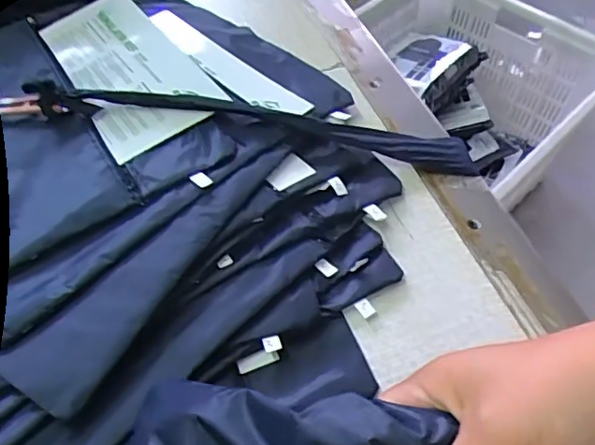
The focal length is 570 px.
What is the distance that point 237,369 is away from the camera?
369 mm

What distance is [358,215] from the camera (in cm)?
43.8

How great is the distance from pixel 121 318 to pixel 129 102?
19.5 cm

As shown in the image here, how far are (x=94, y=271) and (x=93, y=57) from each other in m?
0.231

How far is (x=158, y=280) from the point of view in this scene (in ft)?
1.239

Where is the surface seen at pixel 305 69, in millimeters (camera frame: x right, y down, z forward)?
(7, -142, 527)

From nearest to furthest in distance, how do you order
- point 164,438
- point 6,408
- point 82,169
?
point 164,438
point 6,408
point 82,169

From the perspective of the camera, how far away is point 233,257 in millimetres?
405

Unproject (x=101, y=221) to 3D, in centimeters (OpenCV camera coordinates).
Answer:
(-14.0, -0.1, 40.6)

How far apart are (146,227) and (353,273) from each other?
0.498 ft

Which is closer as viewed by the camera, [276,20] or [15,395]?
[15,395]

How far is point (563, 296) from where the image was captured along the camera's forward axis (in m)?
0.410

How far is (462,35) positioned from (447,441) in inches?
65.47

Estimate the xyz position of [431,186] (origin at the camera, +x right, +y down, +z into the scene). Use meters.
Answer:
(0.112, -0.030, 0.476)

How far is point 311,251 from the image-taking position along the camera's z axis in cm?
41.2

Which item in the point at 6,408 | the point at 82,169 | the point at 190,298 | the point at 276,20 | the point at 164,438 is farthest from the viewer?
the point at 276,20

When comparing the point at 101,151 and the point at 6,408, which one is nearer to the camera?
the point at 6,408

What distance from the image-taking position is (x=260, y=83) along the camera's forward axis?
50.3 centimetres

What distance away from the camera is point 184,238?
0.398 meters

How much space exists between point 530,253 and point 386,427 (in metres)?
0.264

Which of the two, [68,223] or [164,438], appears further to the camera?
[68,223]

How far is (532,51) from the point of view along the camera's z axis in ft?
5.364

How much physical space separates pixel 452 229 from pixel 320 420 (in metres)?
0.251
